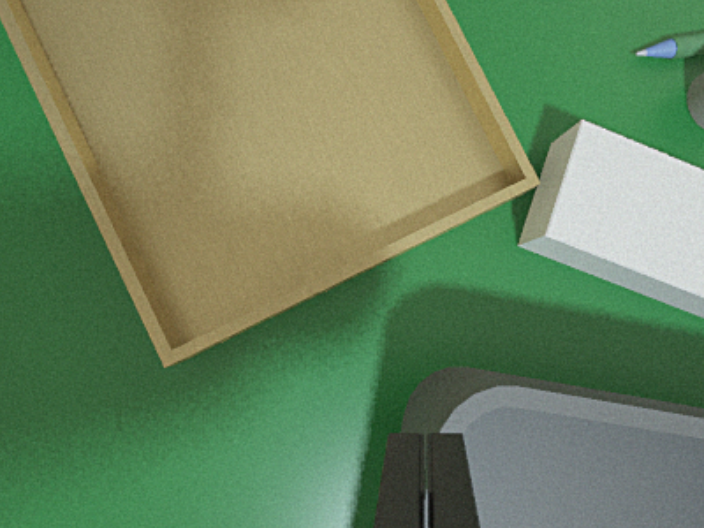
Find the distance between the spot at <131, 117> and the camera. Measure in inches. Answer: 9.4
Tell me the distance between the box located at <685, 236> and the tray located at <243, 69>. Measure in inches. Answer: 7.7
Find the depth of the tray located at <243, 69>. Measure in inches. Answer: 9.5
Can you tell how far the box located at <685, 236> is from the camera (inches)? Answer: 8.3
